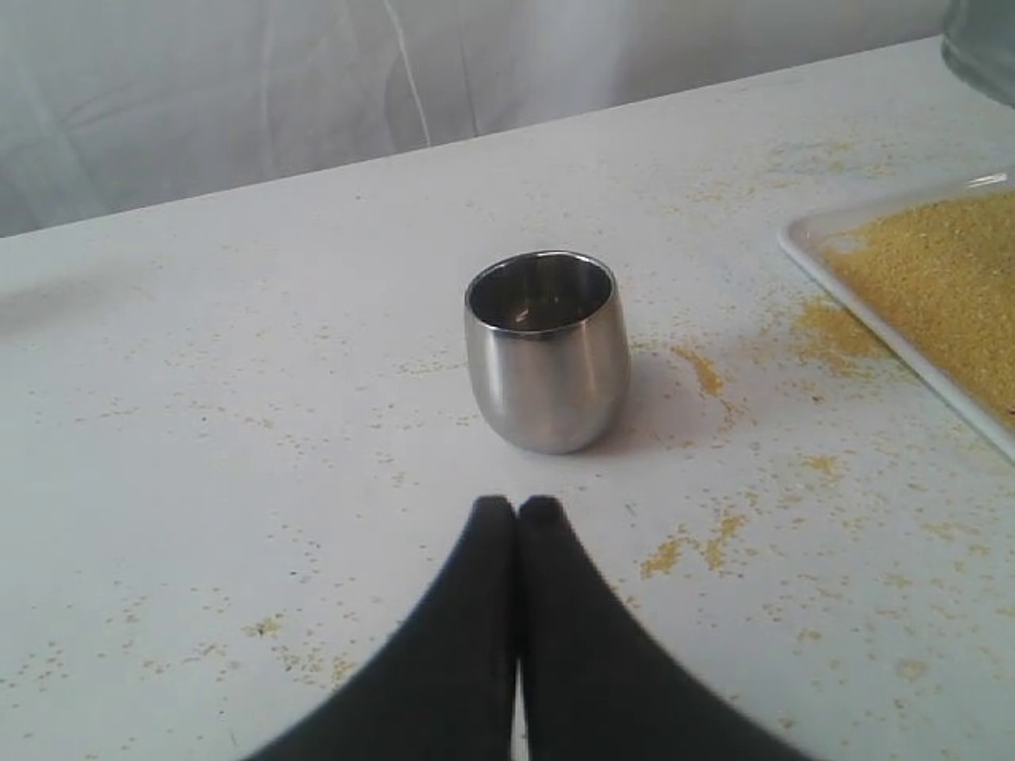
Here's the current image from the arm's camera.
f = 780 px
> Looking at the gripper camera image, is the small steel cup located at (544, 316) narrower than 150 mm?
(A) Yes
(B) No
(A)
> right or left: where does the tray located at (804, 233) have to go to get to the small steel cup located at (544, 316)?
(A) left
(B) right
(A)
